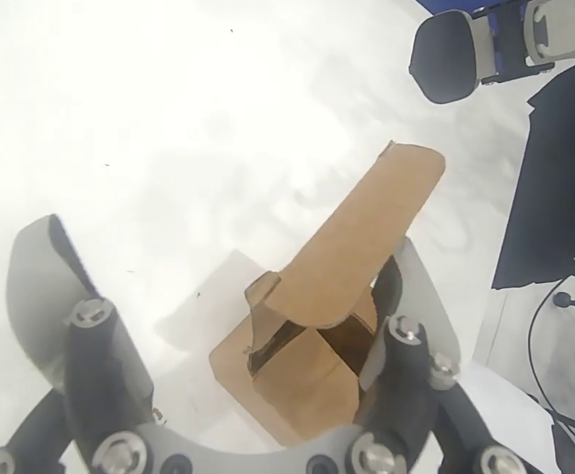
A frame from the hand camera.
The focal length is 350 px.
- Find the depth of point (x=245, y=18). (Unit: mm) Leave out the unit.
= 315
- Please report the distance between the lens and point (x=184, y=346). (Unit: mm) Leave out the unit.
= 223
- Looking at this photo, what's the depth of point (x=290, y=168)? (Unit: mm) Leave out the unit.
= 291
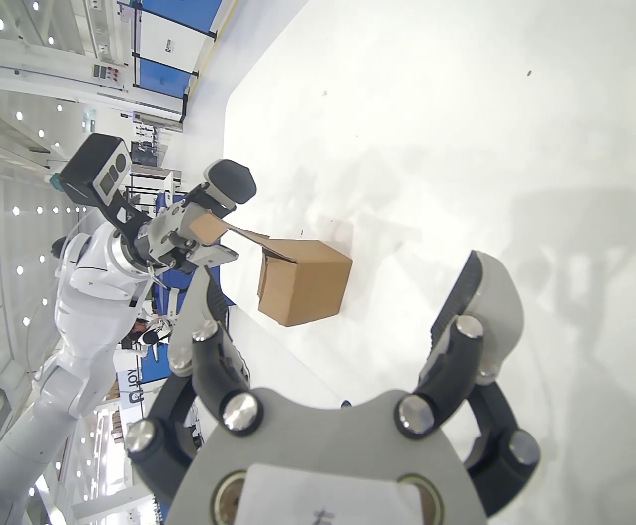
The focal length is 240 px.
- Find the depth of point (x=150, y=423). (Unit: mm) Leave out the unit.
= 63
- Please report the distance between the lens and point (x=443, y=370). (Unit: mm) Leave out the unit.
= 68
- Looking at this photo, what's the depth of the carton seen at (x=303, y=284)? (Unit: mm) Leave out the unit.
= 262
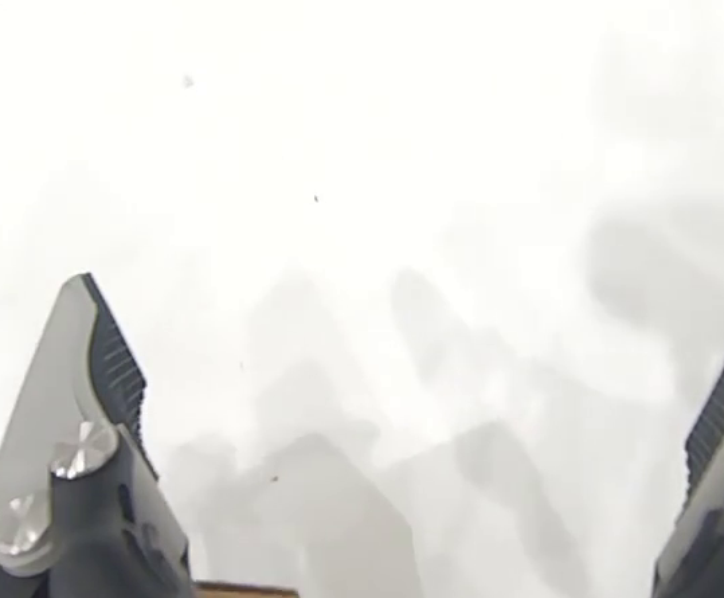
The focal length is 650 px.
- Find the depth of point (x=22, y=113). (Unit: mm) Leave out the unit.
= 413
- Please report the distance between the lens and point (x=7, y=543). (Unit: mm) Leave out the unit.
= 81
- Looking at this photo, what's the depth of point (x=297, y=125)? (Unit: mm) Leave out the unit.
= 261
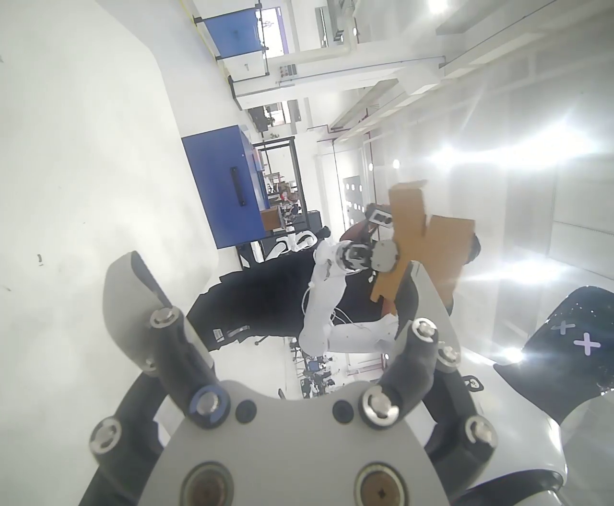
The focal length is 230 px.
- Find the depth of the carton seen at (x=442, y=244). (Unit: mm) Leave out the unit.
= 341
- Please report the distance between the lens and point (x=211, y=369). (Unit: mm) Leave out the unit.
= 73
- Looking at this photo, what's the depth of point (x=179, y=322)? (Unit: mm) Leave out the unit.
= 75
